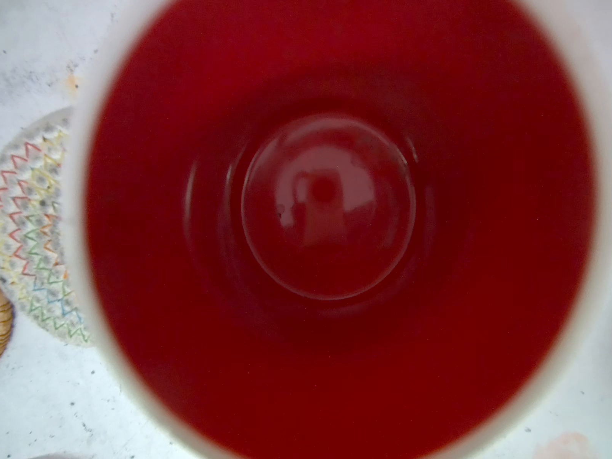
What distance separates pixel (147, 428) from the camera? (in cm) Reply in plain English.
Pixel (147, 428) sits about 14.7 cm away.
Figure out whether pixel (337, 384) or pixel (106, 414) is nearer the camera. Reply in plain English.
The closer one is pixel (337, 384).
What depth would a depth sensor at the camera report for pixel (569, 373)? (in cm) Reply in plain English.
Close to 12.6 cm.
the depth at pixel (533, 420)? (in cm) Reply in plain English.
Close to 13.0 cm.
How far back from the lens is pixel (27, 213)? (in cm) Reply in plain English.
I'd estimate 13.0 cm.
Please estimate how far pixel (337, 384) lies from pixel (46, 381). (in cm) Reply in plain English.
It's about 17.9 cm.
